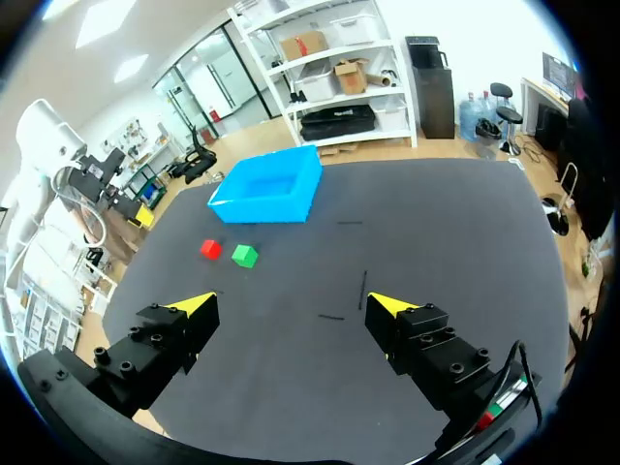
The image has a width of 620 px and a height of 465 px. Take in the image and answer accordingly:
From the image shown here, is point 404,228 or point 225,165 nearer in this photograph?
point 404,228

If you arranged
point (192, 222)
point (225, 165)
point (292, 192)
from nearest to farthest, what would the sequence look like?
point (292, 192), point (192, 222), point (225, 165)

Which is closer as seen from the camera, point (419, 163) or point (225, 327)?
point (225, 327)

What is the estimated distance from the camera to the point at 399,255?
0.271 meters

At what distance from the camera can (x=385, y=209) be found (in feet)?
1.099

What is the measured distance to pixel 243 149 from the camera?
2856mm

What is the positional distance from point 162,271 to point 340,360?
0.500 m

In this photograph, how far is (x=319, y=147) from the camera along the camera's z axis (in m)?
1.968

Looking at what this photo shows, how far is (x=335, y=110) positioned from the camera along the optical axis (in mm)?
1762

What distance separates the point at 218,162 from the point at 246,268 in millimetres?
3035

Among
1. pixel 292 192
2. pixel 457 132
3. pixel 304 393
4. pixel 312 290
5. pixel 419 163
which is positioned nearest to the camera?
pixel 304 393

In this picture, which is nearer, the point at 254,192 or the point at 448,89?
the point at 254,192

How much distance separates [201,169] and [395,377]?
235.3 centimetres

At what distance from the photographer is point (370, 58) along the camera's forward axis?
1.300 m

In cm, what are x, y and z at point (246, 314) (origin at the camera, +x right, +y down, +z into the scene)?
(-8.4, 14.3, 30.2)

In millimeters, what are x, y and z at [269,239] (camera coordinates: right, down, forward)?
(-56, 27, 394)

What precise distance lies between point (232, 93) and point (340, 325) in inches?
165.57

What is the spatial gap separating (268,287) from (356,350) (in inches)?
6.73

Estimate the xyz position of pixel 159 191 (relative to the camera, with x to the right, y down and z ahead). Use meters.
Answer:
(-2.762, -0.682, 3.347)

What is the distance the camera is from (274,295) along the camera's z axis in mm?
308

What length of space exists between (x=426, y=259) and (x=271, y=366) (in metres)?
0.263

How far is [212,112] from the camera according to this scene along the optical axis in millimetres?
3569

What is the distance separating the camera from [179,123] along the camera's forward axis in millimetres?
3748
